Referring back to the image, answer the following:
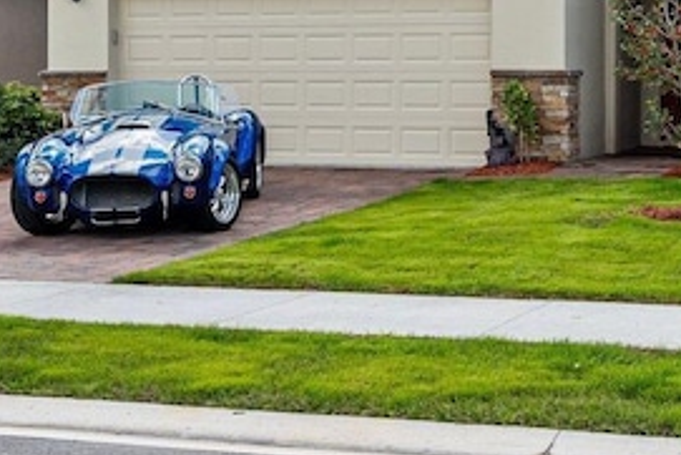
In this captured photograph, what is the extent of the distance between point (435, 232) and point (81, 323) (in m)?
4.17

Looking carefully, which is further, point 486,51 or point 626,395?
point 486,51

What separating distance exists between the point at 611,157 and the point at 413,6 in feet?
11.0

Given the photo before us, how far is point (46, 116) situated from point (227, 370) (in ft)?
44.0

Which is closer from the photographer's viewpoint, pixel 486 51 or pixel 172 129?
pixel 172 129

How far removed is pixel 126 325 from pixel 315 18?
10.9 metres

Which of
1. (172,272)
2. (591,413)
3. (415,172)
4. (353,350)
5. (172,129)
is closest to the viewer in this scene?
(591,413)

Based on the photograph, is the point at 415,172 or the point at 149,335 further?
the point at 415,172

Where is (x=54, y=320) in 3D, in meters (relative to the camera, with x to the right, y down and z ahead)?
(-1.78, 0.57, 10.02)

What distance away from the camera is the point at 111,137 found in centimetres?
1417

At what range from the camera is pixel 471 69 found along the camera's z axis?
19.5 meters

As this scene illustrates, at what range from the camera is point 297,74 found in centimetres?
2031

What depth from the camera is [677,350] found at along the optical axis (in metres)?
8.44

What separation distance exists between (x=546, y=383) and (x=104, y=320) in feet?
11.1

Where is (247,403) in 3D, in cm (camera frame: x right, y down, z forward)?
(-45, 86, 782)

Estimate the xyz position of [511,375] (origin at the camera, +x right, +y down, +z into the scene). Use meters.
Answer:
(0.87, 0.76, 7.92)

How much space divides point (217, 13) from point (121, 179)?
7.30 meters

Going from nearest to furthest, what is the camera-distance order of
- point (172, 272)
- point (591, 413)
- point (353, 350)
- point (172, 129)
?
point (591, 413) < point (353, 350) < point (172, 272) < point (172, 129)

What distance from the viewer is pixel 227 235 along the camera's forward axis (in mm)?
14118

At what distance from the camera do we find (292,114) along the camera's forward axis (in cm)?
2040

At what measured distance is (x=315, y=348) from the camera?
29.0 ft

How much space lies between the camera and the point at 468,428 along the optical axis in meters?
7.17

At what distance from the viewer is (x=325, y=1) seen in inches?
791
